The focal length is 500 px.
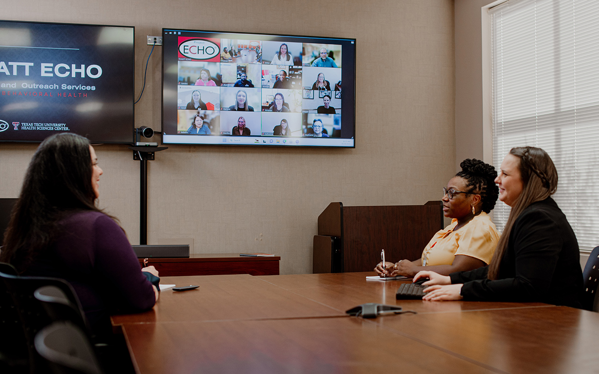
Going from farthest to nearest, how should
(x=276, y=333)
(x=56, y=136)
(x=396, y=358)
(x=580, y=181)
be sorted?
(x=580, y=181) > (x=56, y=136) > (x=276, y=333) > (x=396, y=358)

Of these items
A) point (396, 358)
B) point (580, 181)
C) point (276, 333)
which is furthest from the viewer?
point (580, 181)

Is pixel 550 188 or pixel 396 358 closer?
pixel 396 358

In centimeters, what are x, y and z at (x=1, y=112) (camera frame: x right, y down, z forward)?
(-226, -57, 376)

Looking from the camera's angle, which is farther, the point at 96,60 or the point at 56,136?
the point at 96,60

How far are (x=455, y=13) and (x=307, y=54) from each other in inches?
62.9

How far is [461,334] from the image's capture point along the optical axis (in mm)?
1369

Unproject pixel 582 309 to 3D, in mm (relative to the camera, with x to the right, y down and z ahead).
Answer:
(1127, 487, 1971)

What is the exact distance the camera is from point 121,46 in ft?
13.0

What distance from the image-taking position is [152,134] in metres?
3.78

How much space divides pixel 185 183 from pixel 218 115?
0.63 m

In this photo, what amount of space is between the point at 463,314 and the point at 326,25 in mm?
3366

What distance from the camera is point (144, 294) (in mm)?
1690

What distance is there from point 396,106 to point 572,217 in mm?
1762

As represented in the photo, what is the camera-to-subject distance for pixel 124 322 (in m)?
1.54

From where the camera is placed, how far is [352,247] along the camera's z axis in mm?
3705

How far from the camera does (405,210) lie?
3818 millimetres

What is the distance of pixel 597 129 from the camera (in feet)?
11.1

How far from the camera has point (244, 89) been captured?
416cm

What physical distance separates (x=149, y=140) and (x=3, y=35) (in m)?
1.31

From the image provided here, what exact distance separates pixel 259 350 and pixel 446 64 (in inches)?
164

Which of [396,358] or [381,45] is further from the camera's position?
[381,45]

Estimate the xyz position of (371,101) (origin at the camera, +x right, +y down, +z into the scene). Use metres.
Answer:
(0.66, -0.78, 4.52)
